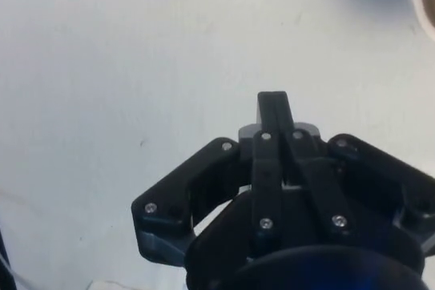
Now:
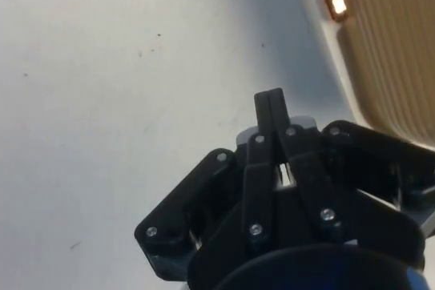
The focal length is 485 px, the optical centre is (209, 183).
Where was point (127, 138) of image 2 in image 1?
[190, 41]
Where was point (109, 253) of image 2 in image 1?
[174, 152]
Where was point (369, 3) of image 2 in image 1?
out of view
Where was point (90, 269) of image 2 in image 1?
[156, 165]
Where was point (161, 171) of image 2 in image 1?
[222, 74]
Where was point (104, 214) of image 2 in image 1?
[169, 115]
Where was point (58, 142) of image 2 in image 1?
[126, 45]
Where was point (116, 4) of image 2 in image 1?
out of view
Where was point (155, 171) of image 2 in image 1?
[217, 74]
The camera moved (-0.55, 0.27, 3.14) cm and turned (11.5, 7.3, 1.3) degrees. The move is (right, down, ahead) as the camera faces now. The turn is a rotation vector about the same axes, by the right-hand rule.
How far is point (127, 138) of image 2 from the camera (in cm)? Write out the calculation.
Match in image 1: (190, 41)
Lens distortion: small
Corrected for the turn = (190, 41) rotated by (-11.5, -7.3, -1.3) degrees = (127, 142)
Shift in y = 142 − 138 = 4 px, too small to triangulate
Depth by eye ≈ 55.2 cm
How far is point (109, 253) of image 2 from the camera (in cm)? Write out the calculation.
Match in image 1: (174, 152)
Lens distortion: small
Corrected for the turn = (174, 152) rotated by (-11.5, -7.3, -1.3) degrees = (111, 252)
Shift in x = 111 − 109 = 2 px, too small to triangulate
Depth by eye ≈ 62.4 cm
